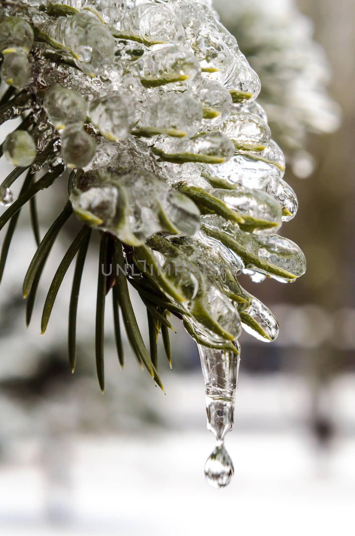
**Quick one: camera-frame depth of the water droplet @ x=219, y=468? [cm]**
8.3

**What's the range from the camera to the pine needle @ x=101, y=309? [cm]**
8.1

